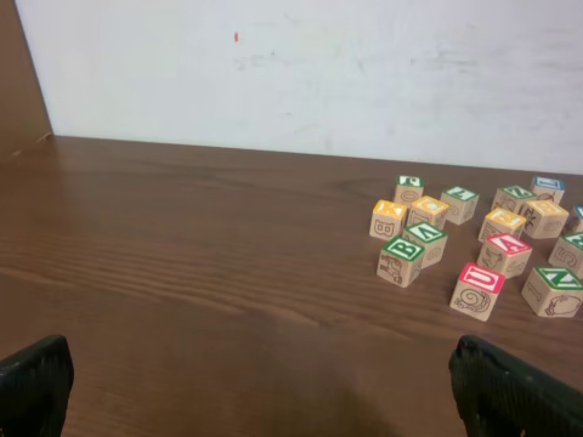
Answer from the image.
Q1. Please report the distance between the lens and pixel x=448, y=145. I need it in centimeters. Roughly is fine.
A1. Close to 59 centimeters.

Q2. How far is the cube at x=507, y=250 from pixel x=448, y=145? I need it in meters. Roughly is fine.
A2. It comes to 0.26 meters.

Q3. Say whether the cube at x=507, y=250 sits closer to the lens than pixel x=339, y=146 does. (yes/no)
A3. Yes.

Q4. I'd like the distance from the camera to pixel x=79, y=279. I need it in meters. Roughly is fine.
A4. The depth is 0.35 meters.

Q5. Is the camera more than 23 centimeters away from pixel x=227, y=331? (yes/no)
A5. Yes.

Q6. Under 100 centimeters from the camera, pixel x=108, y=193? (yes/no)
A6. Yes.

